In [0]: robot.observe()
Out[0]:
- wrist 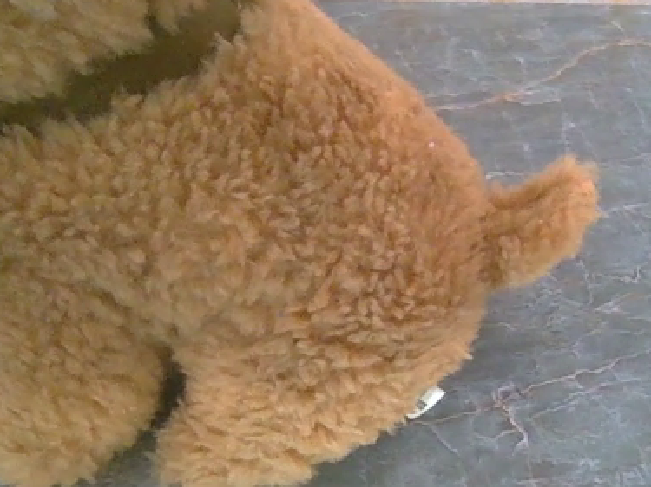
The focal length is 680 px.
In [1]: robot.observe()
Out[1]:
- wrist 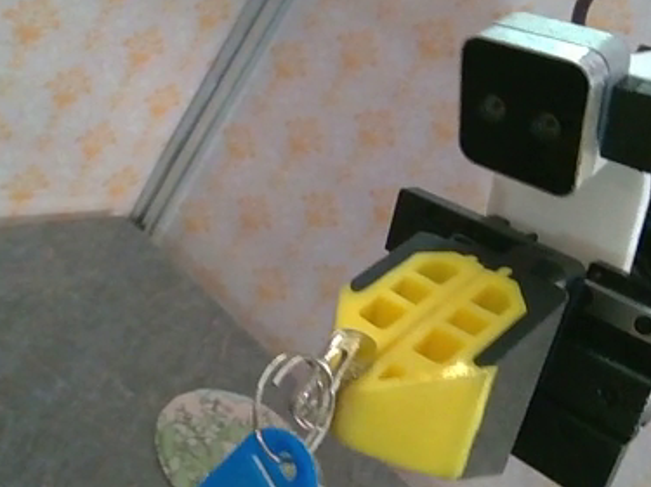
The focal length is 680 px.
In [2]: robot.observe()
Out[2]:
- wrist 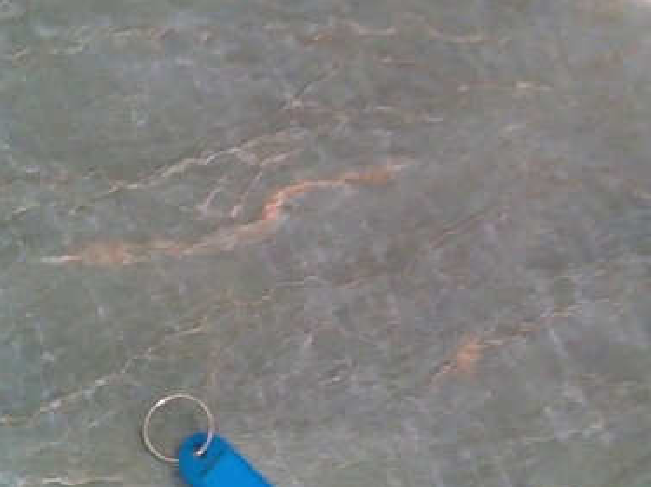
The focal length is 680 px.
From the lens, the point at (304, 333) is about twenty-nine centimetres away.
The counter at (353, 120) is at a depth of thirty-six centimetres.
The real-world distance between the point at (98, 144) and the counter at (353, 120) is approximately thirteen centimetres.
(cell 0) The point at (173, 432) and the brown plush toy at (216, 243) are six centimetres apart.
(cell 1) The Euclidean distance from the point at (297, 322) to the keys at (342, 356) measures seventy-four centimetres.
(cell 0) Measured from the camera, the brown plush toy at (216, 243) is sixteen centimetres away.
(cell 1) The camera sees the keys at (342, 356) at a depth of seventeen centimetres.
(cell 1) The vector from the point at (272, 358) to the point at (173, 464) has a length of twenty-five centimetres.
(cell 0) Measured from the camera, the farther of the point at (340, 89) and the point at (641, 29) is the point at (641, 29).
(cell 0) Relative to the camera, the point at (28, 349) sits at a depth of eighteen centimetres.
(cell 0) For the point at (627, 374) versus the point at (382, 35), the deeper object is the point at (382, 35).
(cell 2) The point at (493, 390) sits thirty-two centimetres from the camera.
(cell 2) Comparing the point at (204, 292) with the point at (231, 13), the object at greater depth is the point at (231, 13).
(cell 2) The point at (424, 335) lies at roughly thirty-one centimetres from the camera.
